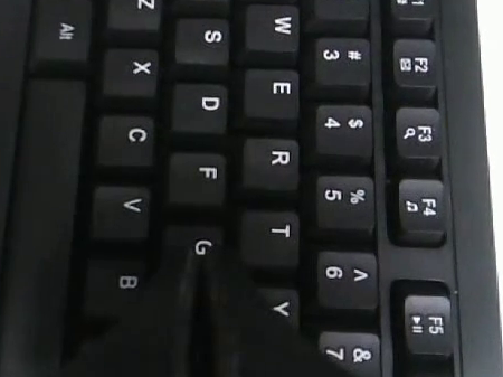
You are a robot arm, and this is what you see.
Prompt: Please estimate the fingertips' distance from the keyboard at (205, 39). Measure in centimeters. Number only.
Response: 7.4

